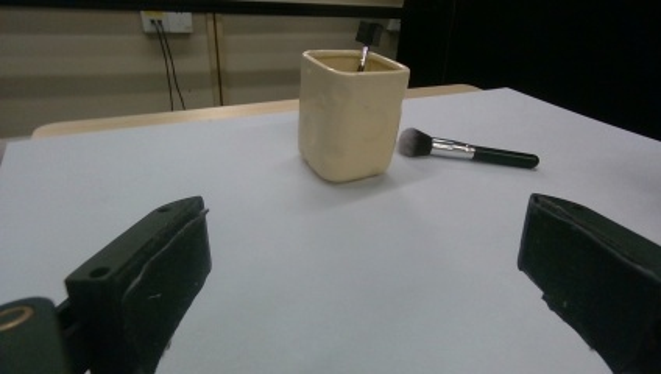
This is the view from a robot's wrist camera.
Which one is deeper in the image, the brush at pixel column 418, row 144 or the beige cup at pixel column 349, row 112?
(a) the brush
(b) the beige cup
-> (a) the brush
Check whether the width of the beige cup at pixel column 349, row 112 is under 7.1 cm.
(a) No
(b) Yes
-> (a) No
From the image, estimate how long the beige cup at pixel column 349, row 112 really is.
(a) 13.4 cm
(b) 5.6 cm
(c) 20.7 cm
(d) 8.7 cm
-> (a) 13.4 cm
